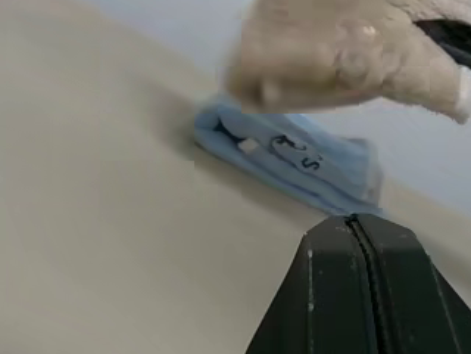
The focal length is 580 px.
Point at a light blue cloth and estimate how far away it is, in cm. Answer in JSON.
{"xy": [284, 145], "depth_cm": 42.9}
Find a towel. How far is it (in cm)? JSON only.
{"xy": [353, 22], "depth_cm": 28.8}
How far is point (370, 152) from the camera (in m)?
0.478
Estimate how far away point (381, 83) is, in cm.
28.4
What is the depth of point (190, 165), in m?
0.390
